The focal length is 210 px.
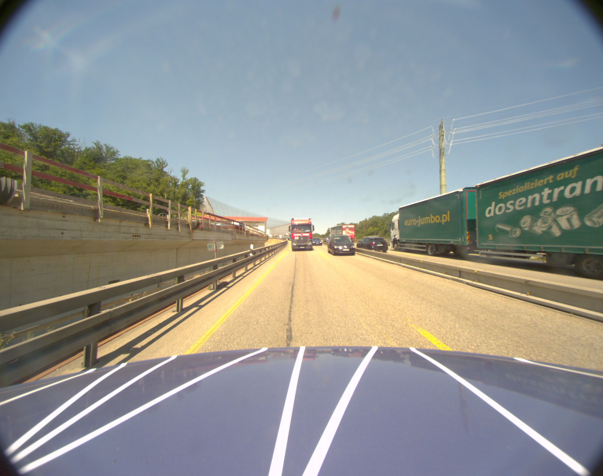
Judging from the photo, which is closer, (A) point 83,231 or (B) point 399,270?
(A) point 83,231

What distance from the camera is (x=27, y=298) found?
6768 millimetres

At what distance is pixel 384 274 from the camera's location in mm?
9212

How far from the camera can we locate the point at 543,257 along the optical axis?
856cm

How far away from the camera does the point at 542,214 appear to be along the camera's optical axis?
7824mm

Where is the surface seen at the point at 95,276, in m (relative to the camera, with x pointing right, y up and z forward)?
(-8.65, -1.62, 9.02)

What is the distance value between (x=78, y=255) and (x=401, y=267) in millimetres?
13452

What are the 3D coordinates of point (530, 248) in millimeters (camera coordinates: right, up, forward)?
(8905, -419, 8235)

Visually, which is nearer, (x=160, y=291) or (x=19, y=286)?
(x=160, y=291)

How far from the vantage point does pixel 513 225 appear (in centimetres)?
892

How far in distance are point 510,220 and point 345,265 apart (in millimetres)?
7504

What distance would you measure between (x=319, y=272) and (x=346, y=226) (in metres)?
34.1

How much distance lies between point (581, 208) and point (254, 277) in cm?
1148

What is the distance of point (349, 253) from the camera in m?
18.7

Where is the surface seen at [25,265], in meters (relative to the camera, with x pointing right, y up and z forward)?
(-8.61, -0.86, 6.74)

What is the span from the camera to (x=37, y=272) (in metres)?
7.02

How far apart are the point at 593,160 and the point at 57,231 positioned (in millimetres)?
16549

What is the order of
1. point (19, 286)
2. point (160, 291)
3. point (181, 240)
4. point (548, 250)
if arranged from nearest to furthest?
point (160, 291) < point (19, 286) < point (548, 250) < point (181, 240)

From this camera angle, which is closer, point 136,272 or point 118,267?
point 118,267

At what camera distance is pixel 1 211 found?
5.21m

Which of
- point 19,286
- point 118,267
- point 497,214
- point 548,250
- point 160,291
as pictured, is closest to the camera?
point 160,291

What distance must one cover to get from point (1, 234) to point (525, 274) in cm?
1672

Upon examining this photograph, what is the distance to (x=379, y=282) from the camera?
25.0 ft
